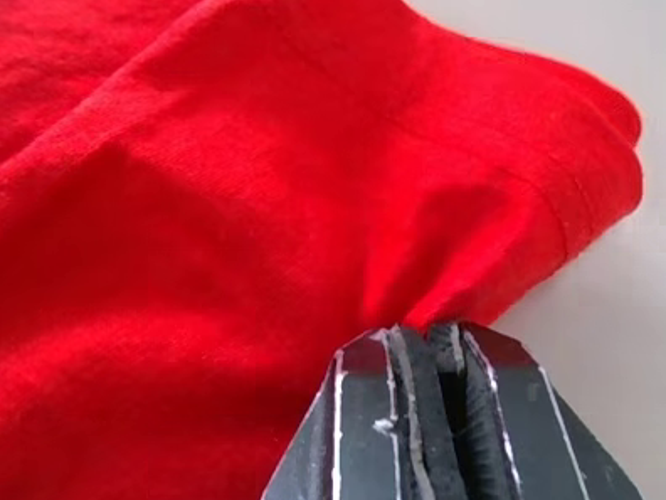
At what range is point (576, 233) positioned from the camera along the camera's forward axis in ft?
0.349

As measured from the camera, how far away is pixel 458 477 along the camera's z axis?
0.063 metres

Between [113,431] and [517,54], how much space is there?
9.7cm

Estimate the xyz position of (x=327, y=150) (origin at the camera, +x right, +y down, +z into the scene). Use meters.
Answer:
(-0.001, -0.017, 0.117)

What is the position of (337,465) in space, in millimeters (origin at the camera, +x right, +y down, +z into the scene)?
(0, 21, 62)

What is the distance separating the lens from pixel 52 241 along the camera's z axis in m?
0.098

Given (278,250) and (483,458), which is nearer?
(483,458)

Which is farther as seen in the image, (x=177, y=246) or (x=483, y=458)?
(x=177, y=246)

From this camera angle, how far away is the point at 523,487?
60 millimetres

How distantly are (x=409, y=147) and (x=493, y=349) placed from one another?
5.1 centimetres

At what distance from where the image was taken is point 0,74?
4.62 inches

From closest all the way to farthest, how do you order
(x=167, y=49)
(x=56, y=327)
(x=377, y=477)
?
(x=377, y=477) → (x=56, y=327) → (x=167, y=49)

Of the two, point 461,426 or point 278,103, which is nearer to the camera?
point 461,426

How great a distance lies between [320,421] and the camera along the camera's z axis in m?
0.069

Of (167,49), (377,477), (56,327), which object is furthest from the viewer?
(167,49)

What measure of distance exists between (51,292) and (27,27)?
5.7 centimetres

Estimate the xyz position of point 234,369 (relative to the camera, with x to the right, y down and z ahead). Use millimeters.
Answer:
(-14, 17, 93)

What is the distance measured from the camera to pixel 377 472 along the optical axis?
0.203 ft

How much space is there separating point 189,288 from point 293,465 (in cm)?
4.0

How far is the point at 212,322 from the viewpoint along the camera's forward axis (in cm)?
9.7

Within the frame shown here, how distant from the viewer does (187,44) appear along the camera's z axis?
0.381 ft

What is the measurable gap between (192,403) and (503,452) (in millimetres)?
45
